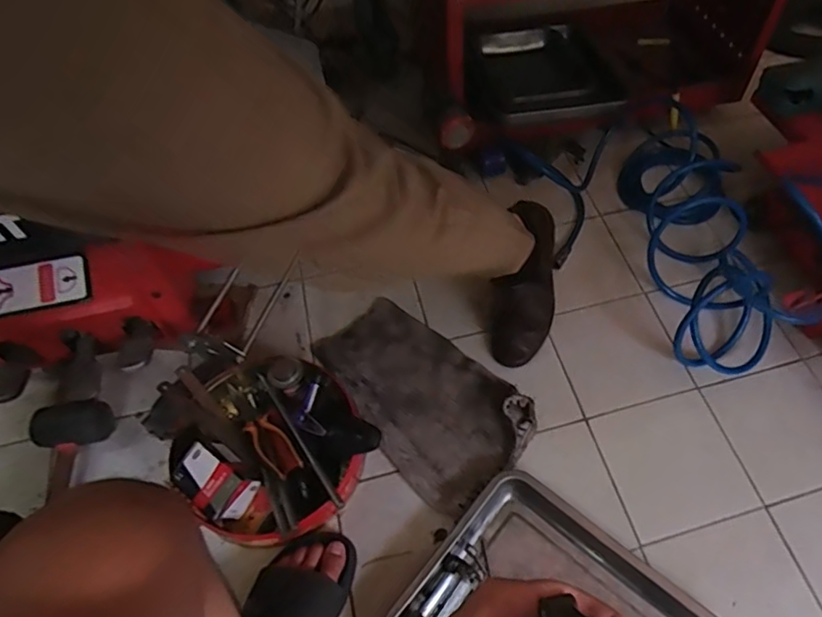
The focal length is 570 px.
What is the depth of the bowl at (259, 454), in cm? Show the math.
Edges: (169, 449), (373, 449)
True size ≈ 29.2 cm
Apparent size = 373 - 169 = 204 px
Depth = focal length × true size / apparent size = 570 × 29.2 / 204 = 81.6 cm
